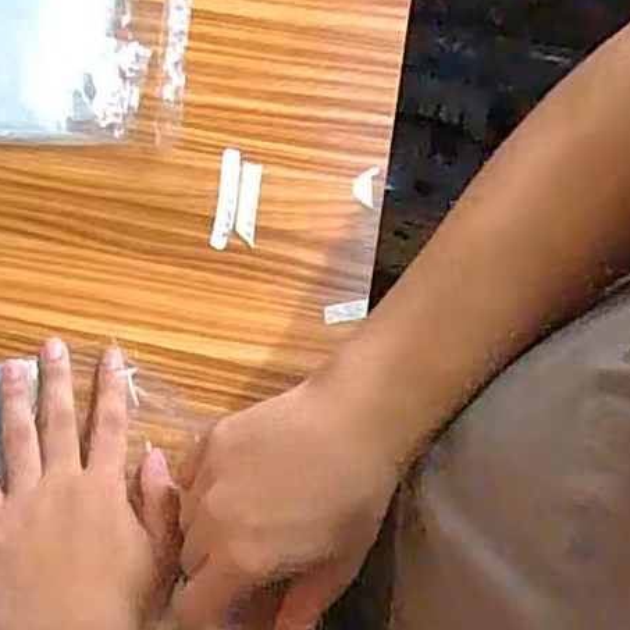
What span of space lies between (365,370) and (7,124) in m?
0.321

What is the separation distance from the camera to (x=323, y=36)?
633 millimetres

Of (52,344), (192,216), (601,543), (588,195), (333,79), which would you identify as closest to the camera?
(601,543)

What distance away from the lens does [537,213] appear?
0.387 m

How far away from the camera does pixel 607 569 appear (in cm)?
28.9

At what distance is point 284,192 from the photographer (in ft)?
1.872

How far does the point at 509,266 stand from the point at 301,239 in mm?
196

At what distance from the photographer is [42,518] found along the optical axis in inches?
16.89

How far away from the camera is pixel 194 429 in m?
0.500

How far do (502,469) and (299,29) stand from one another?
402mm

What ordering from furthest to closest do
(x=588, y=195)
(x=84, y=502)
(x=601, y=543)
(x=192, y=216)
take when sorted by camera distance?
(x=192, y=216), (x=84, y=502), (x=588, y=195), (x=601, y=543)

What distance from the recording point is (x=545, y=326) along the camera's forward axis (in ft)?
1.296

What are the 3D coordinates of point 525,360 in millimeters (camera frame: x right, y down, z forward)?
(93, 20, 394)

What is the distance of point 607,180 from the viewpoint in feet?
1.248

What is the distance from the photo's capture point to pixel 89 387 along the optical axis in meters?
0.501

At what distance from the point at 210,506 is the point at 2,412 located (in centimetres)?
15.3

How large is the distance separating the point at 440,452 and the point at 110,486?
18.2 centimetres

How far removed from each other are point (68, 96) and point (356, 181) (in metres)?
0.210

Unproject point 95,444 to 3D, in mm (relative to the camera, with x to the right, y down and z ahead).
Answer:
(-128, 75, 472)

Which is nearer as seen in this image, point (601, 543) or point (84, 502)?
point (601, 543)

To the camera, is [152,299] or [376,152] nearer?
[152,299]

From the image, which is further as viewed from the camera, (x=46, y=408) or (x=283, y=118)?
(x=283, y=118)

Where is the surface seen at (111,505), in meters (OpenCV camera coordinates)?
(-0.112, 0.105, 0.450)
